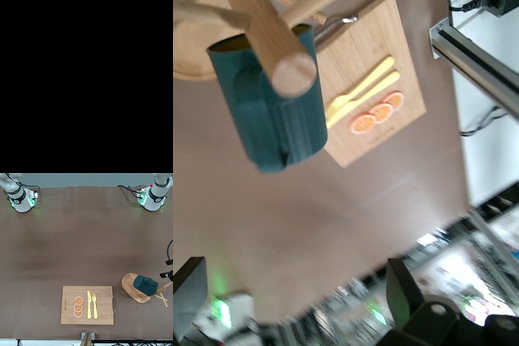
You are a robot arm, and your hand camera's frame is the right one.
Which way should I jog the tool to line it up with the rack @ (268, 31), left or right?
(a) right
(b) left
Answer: b
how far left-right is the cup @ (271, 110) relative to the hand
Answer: left by 1.8 centimeters
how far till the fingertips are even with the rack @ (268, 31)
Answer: 1.0 centimeters
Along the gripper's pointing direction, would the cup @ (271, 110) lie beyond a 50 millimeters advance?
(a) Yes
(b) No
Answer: b
